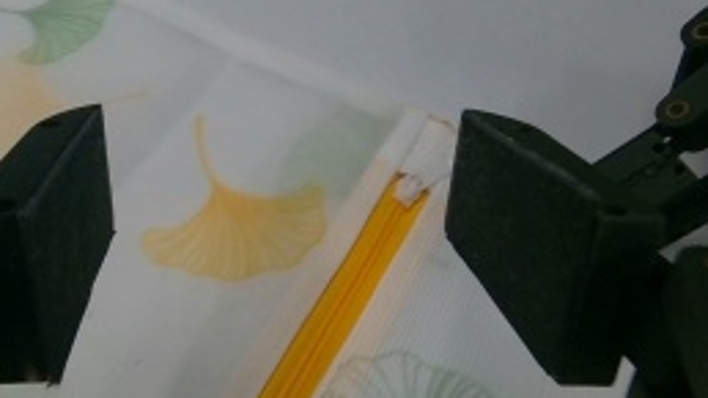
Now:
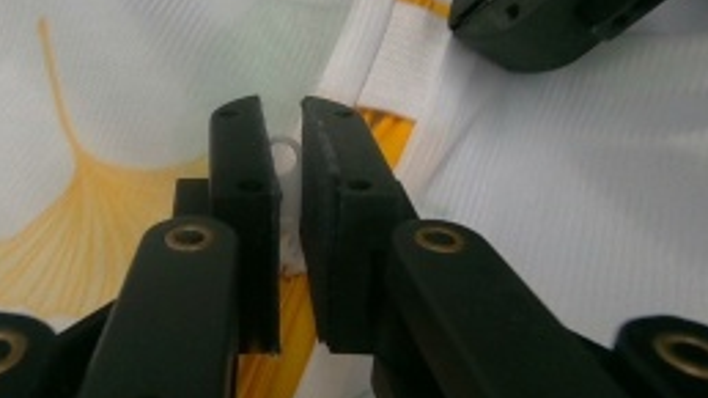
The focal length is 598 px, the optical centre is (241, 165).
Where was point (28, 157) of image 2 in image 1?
[186, 185]
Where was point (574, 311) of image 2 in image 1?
hidden
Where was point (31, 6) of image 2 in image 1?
[193, 102]
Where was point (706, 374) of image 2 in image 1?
on the gripper
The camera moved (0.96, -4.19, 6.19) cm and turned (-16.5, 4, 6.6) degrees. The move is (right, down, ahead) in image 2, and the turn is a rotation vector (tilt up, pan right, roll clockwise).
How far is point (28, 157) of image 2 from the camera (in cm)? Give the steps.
Same point in image 1: (186, 185)
Lens distortion: small
With the camera's turn undone = (186, 185) rotated by (16.5, -4, -6.6) degrees = (134, 18)
Shift in y = 18 - 157 = -139 px
Pixels from centre = 18 - 165 = -147 px
Depth = (focal length * move down - pixels from centre * move ahead) / shift = (598 * (-4.19) - (-147) * 6.19) / (-139) = (-2505.62 - (-909.93)) / (-139) = -1595.69 / (-139) = 11.5 cm
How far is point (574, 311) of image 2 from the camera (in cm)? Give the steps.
Same point in image 1: hidden, so can't triangulate
Depth by eye: about 10.0 cm
